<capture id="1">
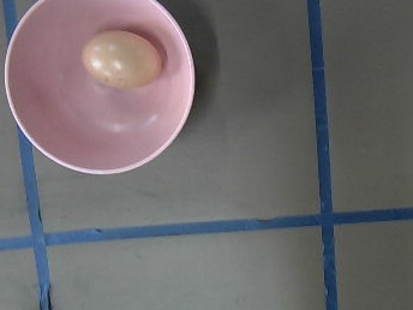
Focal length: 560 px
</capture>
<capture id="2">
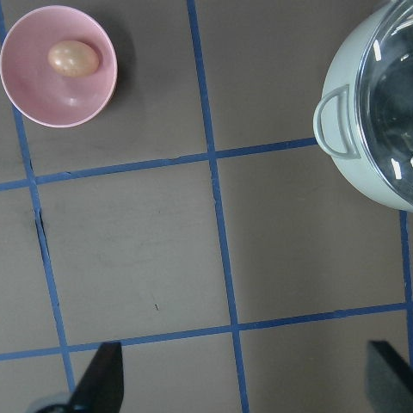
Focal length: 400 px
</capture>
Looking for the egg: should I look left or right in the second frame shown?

Left.

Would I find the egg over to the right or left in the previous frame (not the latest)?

Left.

